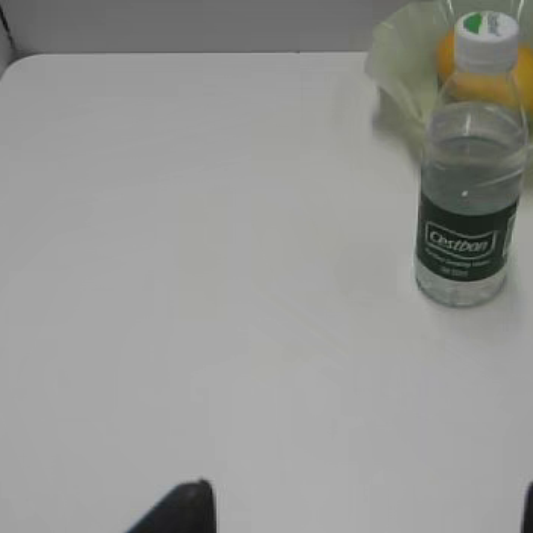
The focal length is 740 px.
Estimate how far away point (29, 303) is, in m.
0.480
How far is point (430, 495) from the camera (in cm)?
38.7
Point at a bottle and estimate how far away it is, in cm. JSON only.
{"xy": [474, 155], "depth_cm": 39.4}
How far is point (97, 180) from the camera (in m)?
0.563
